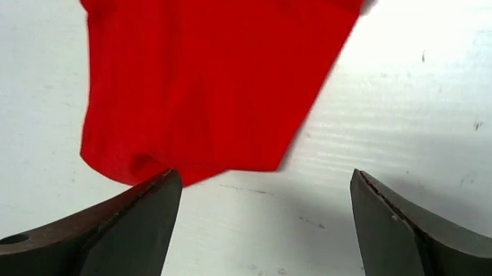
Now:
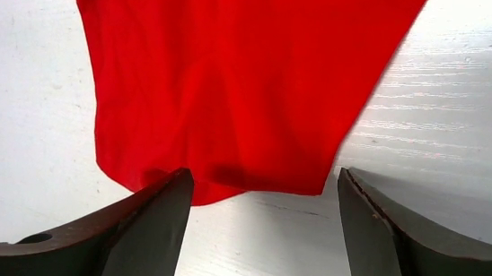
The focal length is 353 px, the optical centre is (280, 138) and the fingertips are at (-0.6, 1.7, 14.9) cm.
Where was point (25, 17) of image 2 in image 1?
[28, 26]
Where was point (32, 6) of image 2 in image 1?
[37, 17]
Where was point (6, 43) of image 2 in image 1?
[4, 46]
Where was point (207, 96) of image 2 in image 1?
[189, 99]
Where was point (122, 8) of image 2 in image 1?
[125, 29]
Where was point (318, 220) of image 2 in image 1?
[265, 198]
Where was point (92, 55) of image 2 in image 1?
[92, 63]
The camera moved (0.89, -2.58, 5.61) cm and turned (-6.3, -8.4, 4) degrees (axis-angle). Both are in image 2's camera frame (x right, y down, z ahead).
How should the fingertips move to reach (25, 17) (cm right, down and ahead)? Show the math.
In image 1: (28, 26)
Lens distortion: small
Without the rotation = (28, 26) rotated by (6.3, 8.4, -4) degrees = (84, 9)
Disparity in x = 84 - 25 = 59 px
Pixels from centre = 84 - 280 = -196 px
Depth = (focal length * move right - pixels from centre * move ahead) / disparity = (353 * 0.89 - (-196) * 5.61) / 59 = (314.17 - (-1099.56)) / 59 = 1413.73 / 59 = 24.0 cm
Right of the camera ~ -17.6 cm
Down from the camera ~ -8.4 cm
Offset = (right, down, depth) - fingertips = (-17.6, -8.4, 24.0) - (-0.6, 1.7, 14.9) = (-17.0, -10.1, 9.1) cm
Between the fingers? no
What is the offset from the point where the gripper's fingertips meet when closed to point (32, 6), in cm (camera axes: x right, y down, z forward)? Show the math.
In image 1: (37, 17)
Lens distortion: small
Without the rotation = (37, 17) rotated by (6.3, 8.4, -4) degrees = (90, 0)
Disparity in x = 90 - 32 = 58 px
Pixels from centre = 90 - 280 = -190 px
Depth = (focal length * move right - pixels from centre * move ahead) / disparity = (353 * 0.89 - (-190) * 5.61) / 58 = (314.17 - (-1065.9)) / 58 = 1380.07 / 58 = 23.8 cm
Right of the camera ~ -17.0 cm
Down from the camera ~ -9.1 cm
Offset = (right, down, depth) - fingertips = (-17.0, -9.1, 23.8) - (-0.6, 1.7, 14.9) = (-16.4, -10.8, 8.9) cm
Between the fingers? no
